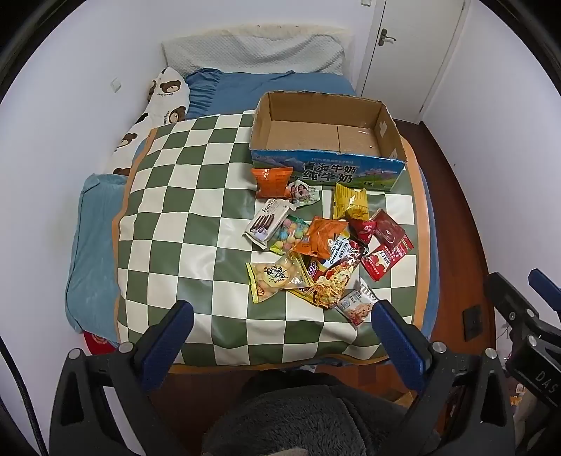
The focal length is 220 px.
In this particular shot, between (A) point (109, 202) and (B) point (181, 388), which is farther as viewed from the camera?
(B) point (181, 388)

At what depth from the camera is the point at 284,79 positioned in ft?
4.240

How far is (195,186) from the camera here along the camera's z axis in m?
0.484

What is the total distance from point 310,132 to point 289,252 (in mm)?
350

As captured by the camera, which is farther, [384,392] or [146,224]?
[384,392]

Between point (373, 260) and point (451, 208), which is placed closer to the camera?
point (373, 260)

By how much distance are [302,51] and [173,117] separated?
107.8 cm

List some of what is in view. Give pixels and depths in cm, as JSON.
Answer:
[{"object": "grey pillow", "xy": [252, 52], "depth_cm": 119.1}, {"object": "green-and-cream checkered mat", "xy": [182, 218], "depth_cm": 45.1}, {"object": "bear-print pillow", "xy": [157, 102], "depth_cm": 102.9}, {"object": "blue sheet", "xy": [245, 87], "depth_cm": 123.5}]

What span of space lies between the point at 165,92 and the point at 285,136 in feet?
3.819

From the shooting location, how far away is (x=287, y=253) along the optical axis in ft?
1.406

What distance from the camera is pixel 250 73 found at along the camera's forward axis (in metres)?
1.330

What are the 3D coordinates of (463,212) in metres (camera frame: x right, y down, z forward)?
(1.618, -0.220, 1.419)

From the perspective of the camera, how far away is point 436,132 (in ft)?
5.343

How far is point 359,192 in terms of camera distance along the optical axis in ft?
1.455

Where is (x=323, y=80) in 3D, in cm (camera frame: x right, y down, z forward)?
(31.1, -117.8, 129.4)

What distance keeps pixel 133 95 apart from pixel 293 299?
150.5cm

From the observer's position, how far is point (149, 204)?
461mm

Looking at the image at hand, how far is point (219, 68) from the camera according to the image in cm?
128.3
